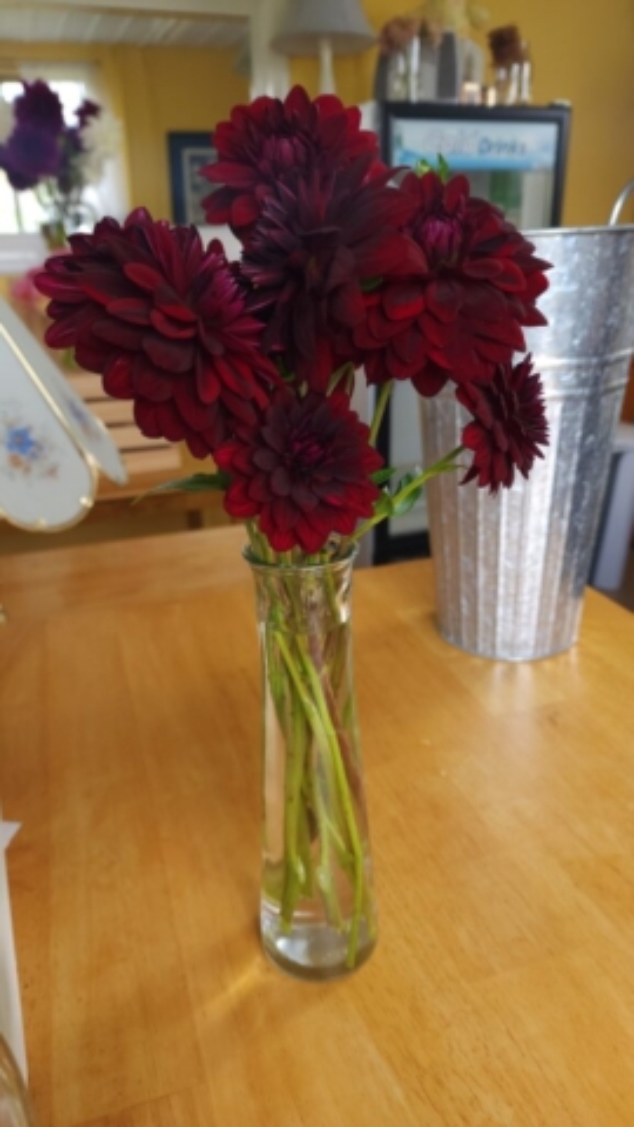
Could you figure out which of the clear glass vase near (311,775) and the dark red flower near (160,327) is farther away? The clear glass vase
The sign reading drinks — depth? 260.8 cm
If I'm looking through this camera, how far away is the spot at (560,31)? 305.8 cm
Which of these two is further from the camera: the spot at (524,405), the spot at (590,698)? The spot at (590,698)
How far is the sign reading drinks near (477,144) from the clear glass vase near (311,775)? 223.5 cm
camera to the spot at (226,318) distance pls 53.1 cm
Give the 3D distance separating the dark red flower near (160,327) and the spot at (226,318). 3.4 cm
